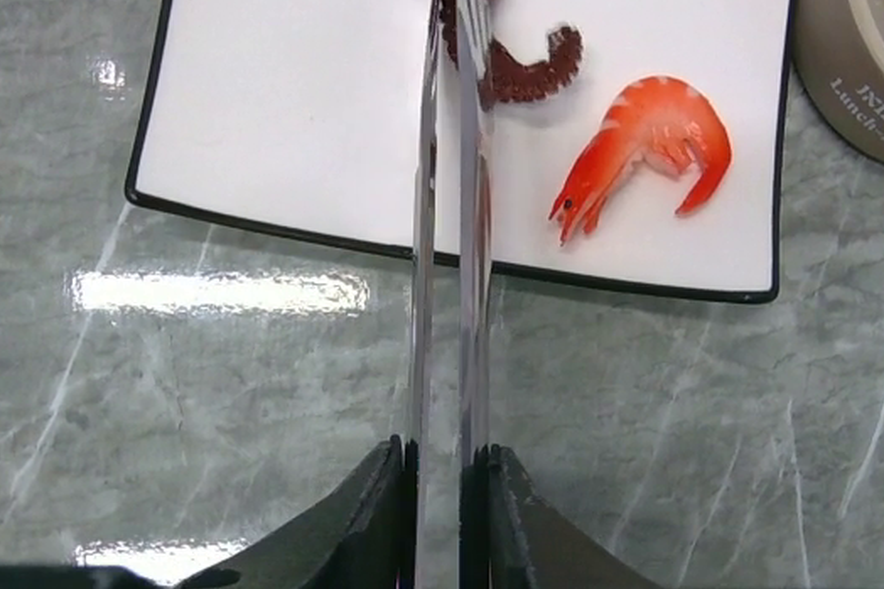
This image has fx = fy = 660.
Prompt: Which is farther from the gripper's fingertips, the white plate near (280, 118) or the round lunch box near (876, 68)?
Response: The round lunch box

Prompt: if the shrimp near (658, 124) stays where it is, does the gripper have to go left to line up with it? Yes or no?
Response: No

